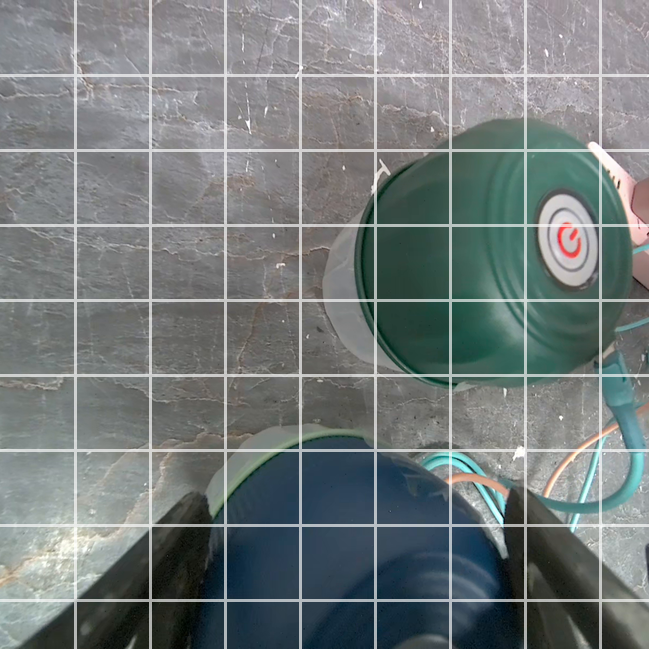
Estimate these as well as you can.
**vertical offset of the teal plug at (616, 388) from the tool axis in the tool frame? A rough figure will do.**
Up: 16 millimeters.

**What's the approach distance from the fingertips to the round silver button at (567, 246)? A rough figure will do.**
About 39 millimeters.

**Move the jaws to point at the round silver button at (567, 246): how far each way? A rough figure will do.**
Right: 61 millimeters; up: 56 millimeters.

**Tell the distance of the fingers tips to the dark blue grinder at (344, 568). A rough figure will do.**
About 30 millimeters.

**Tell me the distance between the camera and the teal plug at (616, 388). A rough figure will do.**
About 114 millimeters.

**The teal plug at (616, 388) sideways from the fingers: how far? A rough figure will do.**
Right: 82 millimeters.

